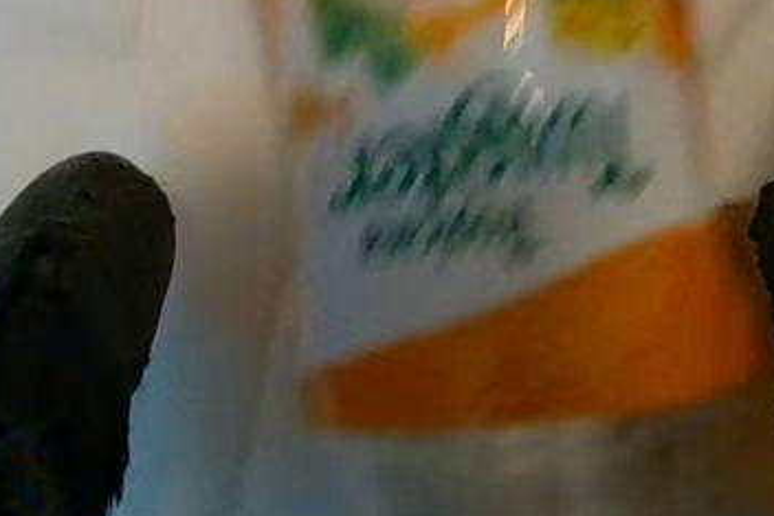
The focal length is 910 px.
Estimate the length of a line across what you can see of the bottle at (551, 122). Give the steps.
Physical size ≈ 4.2 cm
Opposite edges: (290, 159), (693, 103)
Apparent size = √((693 - 290)² + (159 - 103)²) = 407 px
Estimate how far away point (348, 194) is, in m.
0.09
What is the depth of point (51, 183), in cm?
8.6
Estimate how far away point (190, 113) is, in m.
0.13
